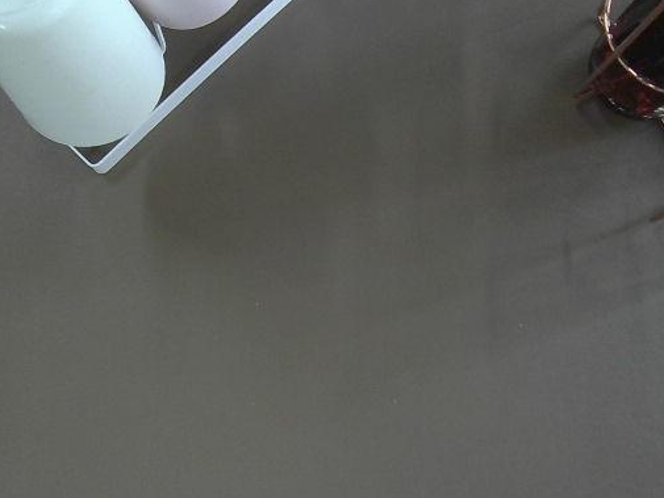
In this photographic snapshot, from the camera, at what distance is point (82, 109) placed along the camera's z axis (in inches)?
10.54

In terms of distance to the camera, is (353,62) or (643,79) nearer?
(643,79)

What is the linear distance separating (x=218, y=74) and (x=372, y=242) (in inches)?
5.80

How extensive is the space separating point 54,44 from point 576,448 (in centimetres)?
33.7

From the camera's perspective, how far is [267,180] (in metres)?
0.381

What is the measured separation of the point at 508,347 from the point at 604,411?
2.54 inches

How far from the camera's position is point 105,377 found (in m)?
0.355

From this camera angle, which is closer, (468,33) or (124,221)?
(124,221)

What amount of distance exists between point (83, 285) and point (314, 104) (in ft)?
0.600

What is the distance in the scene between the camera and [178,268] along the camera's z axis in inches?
14.53

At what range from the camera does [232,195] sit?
379 mm

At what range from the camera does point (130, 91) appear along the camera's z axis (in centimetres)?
27.7

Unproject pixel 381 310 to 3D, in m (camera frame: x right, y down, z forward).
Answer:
(0.030, 0.037, 0.367)

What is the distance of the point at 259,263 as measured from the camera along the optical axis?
37.1 cm

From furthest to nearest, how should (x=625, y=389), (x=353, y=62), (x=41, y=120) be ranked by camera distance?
(x=353, y=62), (x=625, y=389), (x=41, y=120)

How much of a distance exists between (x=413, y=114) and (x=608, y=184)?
126mm

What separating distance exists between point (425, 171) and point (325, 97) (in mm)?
79

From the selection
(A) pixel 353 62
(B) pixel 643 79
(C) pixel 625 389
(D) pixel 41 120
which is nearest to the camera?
(D) pixel 41 120

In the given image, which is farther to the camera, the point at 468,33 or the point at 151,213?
the point at 468,33

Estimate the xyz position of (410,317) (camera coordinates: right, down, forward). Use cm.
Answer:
(4.7, 4.1, 36.7)

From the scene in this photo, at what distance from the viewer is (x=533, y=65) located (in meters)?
0.399

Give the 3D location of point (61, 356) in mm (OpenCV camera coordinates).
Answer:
(-162, 65, 357)

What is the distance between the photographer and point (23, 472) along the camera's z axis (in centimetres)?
34.3
